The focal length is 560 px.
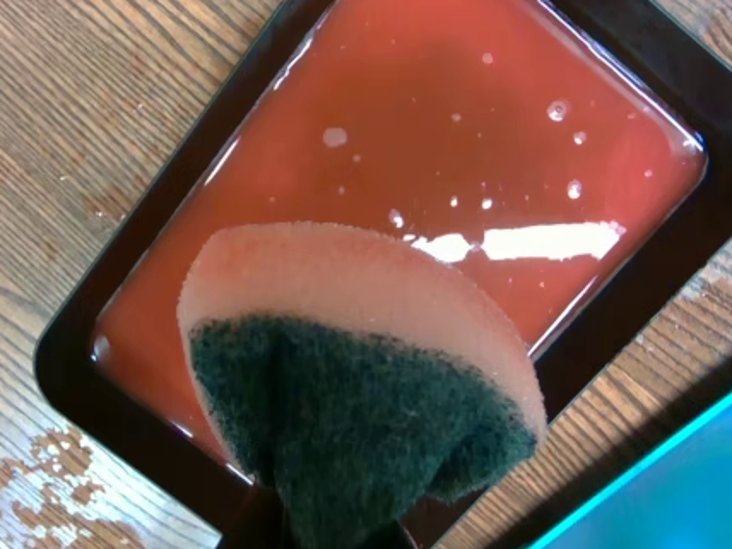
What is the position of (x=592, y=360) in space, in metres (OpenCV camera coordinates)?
(0.093, 0.035, 0.237)

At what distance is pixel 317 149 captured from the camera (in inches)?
9.70

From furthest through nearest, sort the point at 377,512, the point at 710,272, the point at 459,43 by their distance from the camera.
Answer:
the point at 710,272
the point at 459,43
the point at 377,512

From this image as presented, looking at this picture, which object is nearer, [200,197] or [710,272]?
[200,197]

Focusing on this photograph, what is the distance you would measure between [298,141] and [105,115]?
0.296 ft

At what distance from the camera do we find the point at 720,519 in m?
0.283

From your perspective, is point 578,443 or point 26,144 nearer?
point 26,144

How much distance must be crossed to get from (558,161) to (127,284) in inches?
7.94

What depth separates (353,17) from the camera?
23.8 cm

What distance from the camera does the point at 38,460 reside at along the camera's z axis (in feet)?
0.880

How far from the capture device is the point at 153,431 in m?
0.253

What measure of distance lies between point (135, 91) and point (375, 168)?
0.114m

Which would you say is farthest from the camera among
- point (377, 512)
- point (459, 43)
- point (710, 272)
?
point (710, 272)

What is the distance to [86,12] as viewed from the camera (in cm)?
23.8

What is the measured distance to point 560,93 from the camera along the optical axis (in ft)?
0.812

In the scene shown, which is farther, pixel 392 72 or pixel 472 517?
pixel 472 517

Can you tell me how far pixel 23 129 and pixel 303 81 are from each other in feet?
0.435

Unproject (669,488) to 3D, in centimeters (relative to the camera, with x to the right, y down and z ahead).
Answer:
(14.6, 10.4, 28.0)

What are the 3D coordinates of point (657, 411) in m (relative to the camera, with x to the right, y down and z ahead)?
(0.139, 0.066, 0.277)

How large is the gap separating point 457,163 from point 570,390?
107 mm

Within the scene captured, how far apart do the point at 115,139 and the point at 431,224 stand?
0.150 metres

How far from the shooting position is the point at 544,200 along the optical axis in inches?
10.03

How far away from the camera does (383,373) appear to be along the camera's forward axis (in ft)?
0.225
